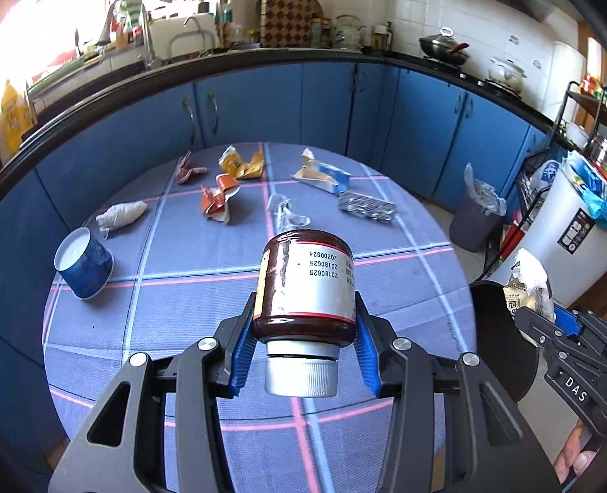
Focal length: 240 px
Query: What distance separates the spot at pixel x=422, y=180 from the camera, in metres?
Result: 1.272 m
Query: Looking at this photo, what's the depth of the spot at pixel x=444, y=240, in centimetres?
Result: 28.6 cm
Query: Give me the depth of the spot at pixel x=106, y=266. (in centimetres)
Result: 22.5 cm
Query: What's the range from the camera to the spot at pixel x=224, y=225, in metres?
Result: 0.289 m
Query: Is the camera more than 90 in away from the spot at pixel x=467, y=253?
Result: no
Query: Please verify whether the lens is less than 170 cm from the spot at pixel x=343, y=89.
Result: yes
